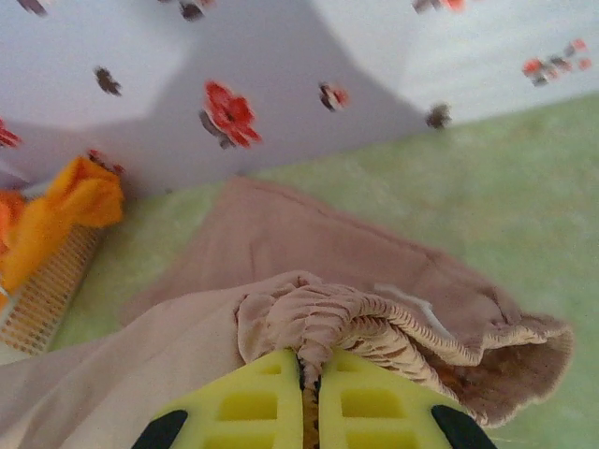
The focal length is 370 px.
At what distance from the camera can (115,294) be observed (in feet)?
1.879

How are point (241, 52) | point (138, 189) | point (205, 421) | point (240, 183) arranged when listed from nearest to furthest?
1. point (205, 421)
2. point (241, 52)
3. point (240, 183)
4. point (138, 189)

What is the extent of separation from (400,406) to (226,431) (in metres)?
0.030

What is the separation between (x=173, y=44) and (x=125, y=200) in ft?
1.223

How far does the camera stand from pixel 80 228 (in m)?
0.614

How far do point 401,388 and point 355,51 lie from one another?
0.445m

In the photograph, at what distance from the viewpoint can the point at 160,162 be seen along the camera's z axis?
2.057 ft

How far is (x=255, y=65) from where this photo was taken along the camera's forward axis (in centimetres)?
46.7

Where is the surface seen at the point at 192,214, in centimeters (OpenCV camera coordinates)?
(-18.6, -1.8, 61.6)

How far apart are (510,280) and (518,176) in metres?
0.136

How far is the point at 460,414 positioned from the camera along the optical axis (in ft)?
0.198

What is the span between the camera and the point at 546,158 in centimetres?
42.0

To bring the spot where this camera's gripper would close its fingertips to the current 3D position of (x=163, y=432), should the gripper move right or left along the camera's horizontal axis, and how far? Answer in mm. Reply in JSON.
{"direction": "left", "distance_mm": 24}

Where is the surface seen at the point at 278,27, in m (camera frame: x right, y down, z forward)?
(-0.028, -0.233, 0.426)

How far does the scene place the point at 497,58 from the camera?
16.83 inches

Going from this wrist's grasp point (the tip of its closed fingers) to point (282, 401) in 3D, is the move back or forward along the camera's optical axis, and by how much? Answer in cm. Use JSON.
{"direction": "back", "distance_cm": 2.6}

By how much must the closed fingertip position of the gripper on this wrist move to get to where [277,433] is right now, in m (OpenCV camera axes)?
(-0.006, -0.004, -0.036)

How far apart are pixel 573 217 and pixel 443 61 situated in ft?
0.751

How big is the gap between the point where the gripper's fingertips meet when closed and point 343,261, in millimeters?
349

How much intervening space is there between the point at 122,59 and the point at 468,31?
0.433 metres

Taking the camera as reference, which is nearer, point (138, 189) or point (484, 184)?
point (484, 184)

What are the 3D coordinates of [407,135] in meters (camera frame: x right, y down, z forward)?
(0.153, -0.131, 0.529)

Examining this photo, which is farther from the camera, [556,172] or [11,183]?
[11,183]

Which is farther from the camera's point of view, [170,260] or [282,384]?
[170,260]

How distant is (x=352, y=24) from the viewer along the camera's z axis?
0.415 meters

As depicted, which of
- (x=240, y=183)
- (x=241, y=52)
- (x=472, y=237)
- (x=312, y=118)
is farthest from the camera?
(x=240, y=183)

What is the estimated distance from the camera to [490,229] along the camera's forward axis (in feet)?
1.297
